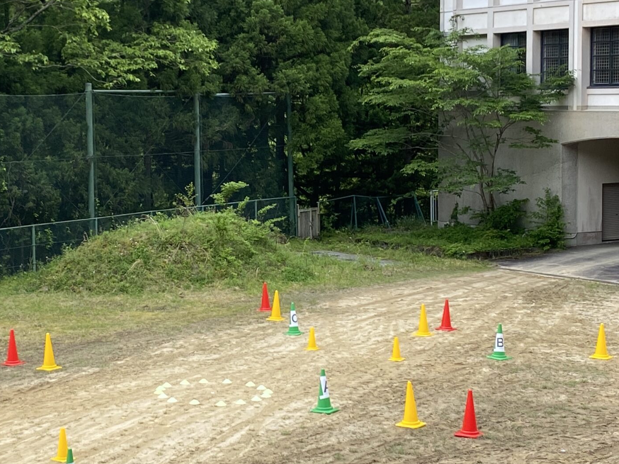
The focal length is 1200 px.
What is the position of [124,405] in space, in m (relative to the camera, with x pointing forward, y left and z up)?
(15.92, 2.46, -2.32)

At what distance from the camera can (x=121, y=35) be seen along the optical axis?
104 feet

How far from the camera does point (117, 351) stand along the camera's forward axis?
64.6ft

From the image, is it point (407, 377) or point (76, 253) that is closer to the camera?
point (407, 377)

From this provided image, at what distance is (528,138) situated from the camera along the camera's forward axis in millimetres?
34692

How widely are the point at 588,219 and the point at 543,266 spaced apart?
4.36 m

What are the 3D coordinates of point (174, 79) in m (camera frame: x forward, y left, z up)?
(32.21, 3.63, 4.14)

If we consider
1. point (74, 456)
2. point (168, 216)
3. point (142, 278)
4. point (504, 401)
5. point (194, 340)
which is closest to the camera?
point (74, 456)

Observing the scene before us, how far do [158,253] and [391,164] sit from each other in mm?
13563

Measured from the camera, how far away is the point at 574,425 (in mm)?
15514

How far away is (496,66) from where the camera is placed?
33169 mm

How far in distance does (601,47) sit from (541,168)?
3731 millimetres

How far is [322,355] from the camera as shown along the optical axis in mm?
19581

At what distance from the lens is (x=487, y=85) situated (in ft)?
110

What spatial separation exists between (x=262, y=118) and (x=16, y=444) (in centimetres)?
2210

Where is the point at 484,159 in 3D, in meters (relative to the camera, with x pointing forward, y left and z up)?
(35.58, -5.00, 2.11)

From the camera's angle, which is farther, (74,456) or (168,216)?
(168,216)

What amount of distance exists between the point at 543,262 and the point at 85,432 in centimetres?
1926

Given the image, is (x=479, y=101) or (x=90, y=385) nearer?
(x=90, y=385)

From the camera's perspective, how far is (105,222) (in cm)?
2996

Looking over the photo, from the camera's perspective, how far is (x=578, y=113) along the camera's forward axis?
33.4 metres

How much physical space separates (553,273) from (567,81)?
609 cm

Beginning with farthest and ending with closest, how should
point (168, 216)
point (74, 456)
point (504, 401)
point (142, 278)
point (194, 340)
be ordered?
point (168, 216) > point (142, 278) > point (194, 340) > point (504, 401) > point (74, 456)
